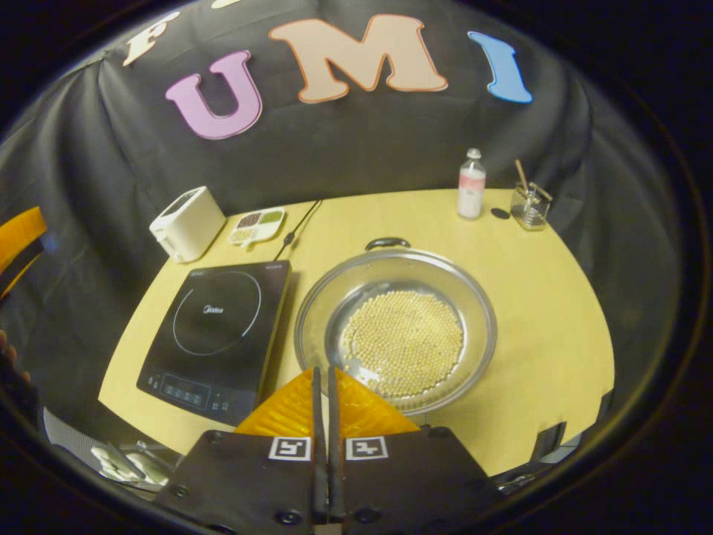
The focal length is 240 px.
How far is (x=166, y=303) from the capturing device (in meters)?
0.454

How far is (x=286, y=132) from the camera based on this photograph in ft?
1.664

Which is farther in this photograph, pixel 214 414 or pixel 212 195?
pixel 212 195

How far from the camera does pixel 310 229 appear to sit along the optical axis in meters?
0.597

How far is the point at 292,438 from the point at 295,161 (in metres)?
0.670

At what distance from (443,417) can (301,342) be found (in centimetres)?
23.0

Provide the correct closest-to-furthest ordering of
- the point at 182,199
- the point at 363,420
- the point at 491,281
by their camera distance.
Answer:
the point at 363,420 < the point at 491,281 < the point at 182,199

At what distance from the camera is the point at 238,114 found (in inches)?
17.15

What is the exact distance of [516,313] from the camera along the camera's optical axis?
34.0cm

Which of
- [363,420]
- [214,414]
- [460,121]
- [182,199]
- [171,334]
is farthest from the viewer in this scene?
[182,199]

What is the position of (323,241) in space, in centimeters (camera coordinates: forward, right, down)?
(55.3, -7.7, -7.1)

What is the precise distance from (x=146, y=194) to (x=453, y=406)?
93.5cm

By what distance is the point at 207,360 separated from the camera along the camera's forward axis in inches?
11.10

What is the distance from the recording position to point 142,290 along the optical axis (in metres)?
0.660

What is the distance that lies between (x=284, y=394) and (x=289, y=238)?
1.531ft

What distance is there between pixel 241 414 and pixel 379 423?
0.251 m

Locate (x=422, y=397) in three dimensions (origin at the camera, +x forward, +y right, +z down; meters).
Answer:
(0.256, 0.092, 0.185)

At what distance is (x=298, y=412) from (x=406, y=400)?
0.224m

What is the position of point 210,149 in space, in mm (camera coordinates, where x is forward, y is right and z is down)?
(491, -385, -378)

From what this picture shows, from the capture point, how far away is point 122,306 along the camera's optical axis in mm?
571

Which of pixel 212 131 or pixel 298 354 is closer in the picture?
pixel 298 354

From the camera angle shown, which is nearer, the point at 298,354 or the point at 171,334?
the point at 298,354

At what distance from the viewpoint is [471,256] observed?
45.4 cm
